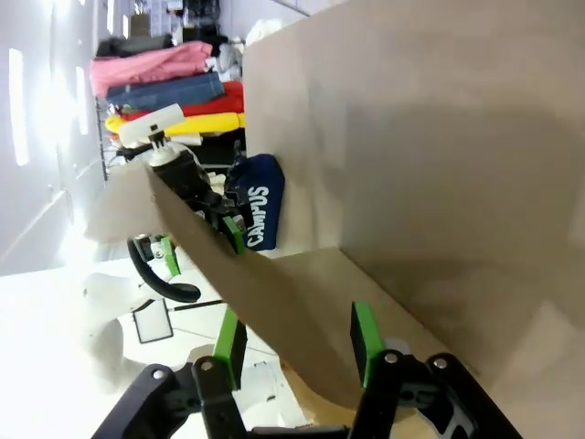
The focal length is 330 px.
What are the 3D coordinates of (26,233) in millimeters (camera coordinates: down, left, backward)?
(75, 2481, -2389)

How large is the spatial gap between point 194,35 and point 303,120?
559.3 centimetres

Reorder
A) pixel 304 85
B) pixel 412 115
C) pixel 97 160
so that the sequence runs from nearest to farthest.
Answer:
pixel 412 115 < pixel 304 85 < pixel 97 160

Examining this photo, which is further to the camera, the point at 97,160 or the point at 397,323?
the point at 97,160

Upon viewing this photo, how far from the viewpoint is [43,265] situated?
104.01 inches

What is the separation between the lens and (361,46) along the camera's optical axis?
0.281m

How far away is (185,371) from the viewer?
10.0 centimetres

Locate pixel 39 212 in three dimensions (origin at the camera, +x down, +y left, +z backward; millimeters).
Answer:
(-133, 2598, -2705)

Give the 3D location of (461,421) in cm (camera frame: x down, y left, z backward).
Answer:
(5.6, -4.8, -7.5)

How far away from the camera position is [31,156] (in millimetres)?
2567

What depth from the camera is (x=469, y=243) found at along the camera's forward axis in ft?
0.681

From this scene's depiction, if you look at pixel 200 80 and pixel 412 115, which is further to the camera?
pixel 200 80

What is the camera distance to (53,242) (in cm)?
295.9

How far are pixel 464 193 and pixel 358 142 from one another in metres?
0.146

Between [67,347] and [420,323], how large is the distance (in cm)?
181.9

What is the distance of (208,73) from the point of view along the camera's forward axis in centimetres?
164.1

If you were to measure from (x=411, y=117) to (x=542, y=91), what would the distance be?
0.391 feet

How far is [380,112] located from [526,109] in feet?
0.492

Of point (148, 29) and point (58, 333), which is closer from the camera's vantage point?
point (58, 333)

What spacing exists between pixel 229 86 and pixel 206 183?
151.8 cm

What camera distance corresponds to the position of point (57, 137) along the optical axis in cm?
324.0

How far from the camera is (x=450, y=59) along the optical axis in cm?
18.8

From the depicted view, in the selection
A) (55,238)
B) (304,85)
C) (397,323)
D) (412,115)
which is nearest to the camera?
(412,115)
